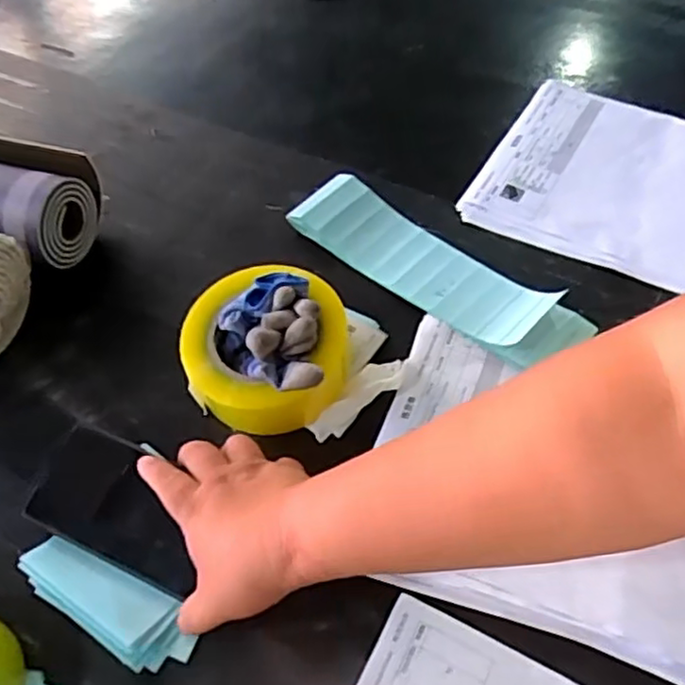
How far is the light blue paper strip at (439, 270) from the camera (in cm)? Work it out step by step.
Edges: (314, 194), (569, 347)
Real span ≈ 25.3 cm
Span in the image = √((569 − 314)² + (347 − 194)²) = 297 px
Focal length ≈ 680 px
Depth = focal length × real span / span in the image = 680 × 25.3 / 297 = 57.9 cm
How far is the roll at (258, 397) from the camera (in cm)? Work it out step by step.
Edges: (178, 349), (349, 349)
Real span ≈ 13.1 cm
Span in the image = 349 − 178 = 171 px
Depth = focal length × real span / span in the image = 680 × 13.1 / 171 = 52.1 cm
